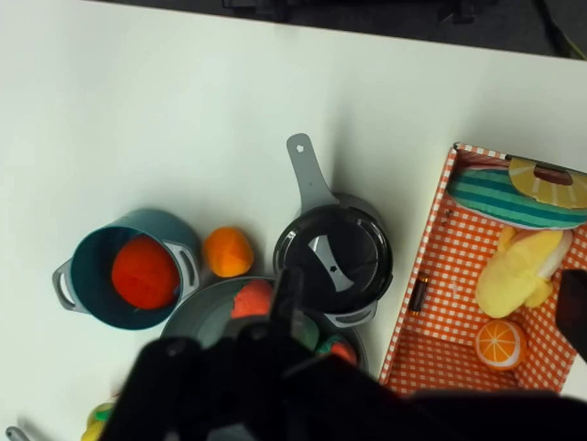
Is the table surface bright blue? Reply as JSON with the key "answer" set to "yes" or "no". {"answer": "no"}
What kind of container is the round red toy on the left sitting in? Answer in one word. Pot
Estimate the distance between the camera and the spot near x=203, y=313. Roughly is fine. About 572 mm
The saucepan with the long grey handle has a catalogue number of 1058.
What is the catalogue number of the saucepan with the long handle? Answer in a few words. Catalogue number 1058
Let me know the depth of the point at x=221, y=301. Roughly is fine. About 567 mm
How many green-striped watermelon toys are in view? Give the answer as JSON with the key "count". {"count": 1}
